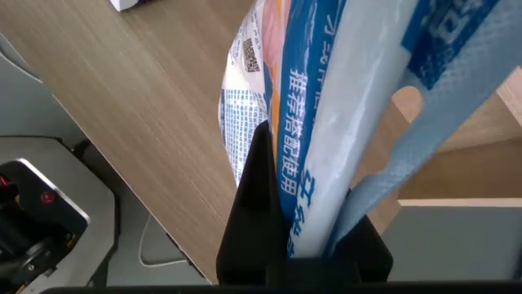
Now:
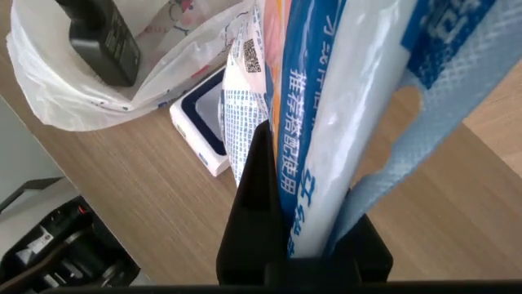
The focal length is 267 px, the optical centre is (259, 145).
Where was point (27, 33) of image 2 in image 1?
out of view
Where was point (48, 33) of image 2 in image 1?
out of view
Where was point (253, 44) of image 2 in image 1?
moved
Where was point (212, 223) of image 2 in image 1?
[126, 55]
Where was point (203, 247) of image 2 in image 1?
[115, 71]
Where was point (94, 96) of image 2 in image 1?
out of view
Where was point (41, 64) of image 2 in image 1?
out of view
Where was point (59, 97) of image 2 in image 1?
out of view
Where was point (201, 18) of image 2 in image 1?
out of view
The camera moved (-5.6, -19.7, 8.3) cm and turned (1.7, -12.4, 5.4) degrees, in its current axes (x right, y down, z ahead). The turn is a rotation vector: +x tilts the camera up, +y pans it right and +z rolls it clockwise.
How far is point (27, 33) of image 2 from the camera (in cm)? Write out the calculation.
In image 1: out of view, so can't triangulate
Depth by eye ~ 28.7 cm
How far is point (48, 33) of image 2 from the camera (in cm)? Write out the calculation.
In image 1: out of view, so can't triangulate
Depth by eye ~ 31.0 cm
